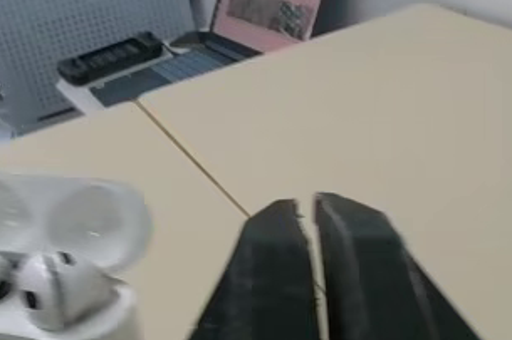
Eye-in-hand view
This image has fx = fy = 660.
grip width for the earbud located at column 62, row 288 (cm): 1.7
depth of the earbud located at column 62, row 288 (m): 0.135
